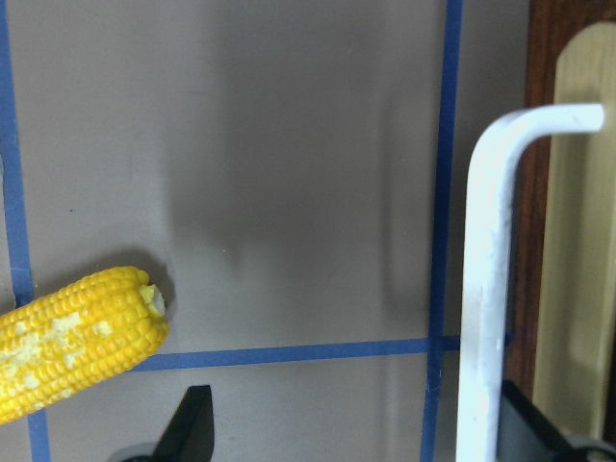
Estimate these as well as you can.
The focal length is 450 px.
What's the distance from my viewpoint to the point at (418, 110)?
26 cm
What's the distance to the point at (106, 439) from the camera position?
27 cm
depth from camera for the point at (52, 96)
23 cm
Would the point at (446, 137) be more than 40 cm from the camera in this shot?
No
camera to the point at (320, 255) distance pls
27 cm
Tell me the distance between the camera and the point at (357, 241).
27 cm
i need the depth for the point at (269, 373)
28 cm
